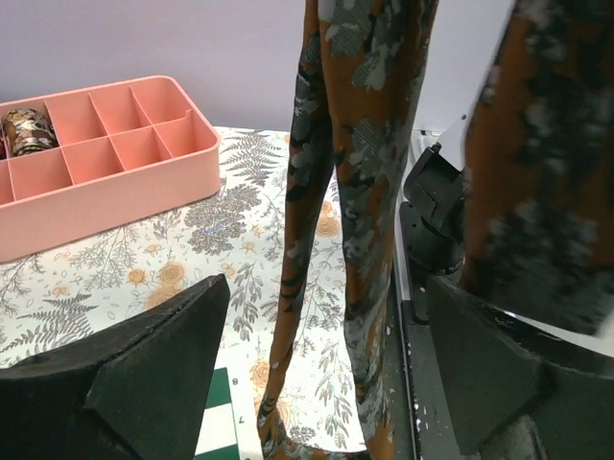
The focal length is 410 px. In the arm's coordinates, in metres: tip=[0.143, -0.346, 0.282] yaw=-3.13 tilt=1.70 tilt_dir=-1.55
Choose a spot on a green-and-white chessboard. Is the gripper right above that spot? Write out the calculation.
Green-and-white chessboard: pixel (229, 441)
Spot straight below the gripper: (323, 286)
Gap right in the image: about -0.072 m
Gap up in the image: about 0.043 m (as if seen from straight overhead; perspective puts the point's pixel below the landing spot)
Image right, in the arm's axes = (cos(yaw), sin(yaw)) = (cos(-3.13), sin(-3.13)) = (-1.000, -0.012)
Image up, in the arm's axes = (-sin(yaw), cos(yaw)) = (0.012, -1.000)
Move = gap right * image right + gap up * image up = -0.072 * (-1.000, -0.012) + 0.043 * (0.012, -1.000) = (0.073, -0.042) m
New position = tip + move = (0.143, -0.346) + (0.073, -0.042) = (0.216, -0.388) m
Distance to move = sqrt(0.073^2 + (-0.042)^2) = 0.084 m
Lined up (within 0.02 m)? 0.084 >= 0.02, so no
